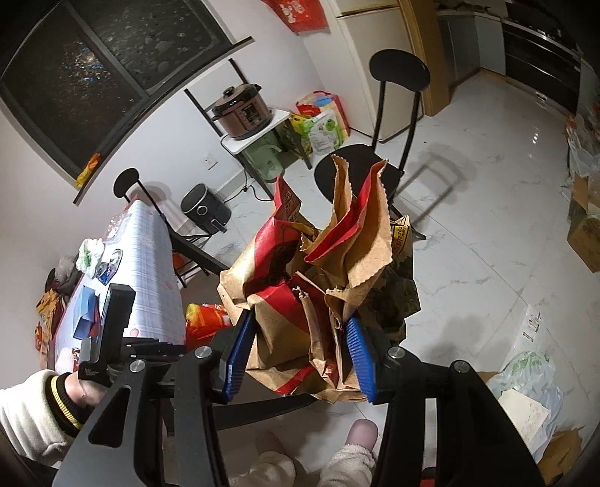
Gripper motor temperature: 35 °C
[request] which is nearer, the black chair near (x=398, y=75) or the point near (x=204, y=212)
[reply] The black chair
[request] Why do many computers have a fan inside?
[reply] The fan moves air through the computer to keep its parts from overheating.
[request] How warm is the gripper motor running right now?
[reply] 35 °C
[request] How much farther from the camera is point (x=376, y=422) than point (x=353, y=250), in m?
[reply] Approximately 0.563 m
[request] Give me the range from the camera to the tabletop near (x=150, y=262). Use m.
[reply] Approximately 0.497 m
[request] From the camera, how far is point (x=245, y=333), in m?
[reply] Approximately 0.089 m
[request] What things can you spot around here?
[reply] A paper bag, black chairs, a table with a checked cloth, a brown electric cooker, a window, plastic bags and cardboard boxes.
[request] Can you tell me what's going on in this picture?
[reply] A black gripper with blue pads is at a crumpled brown and red paper bag in a home with a pale tiled floor, chairs and a cloth-covered table.
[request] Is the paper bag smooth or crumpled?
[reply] It's crumpled
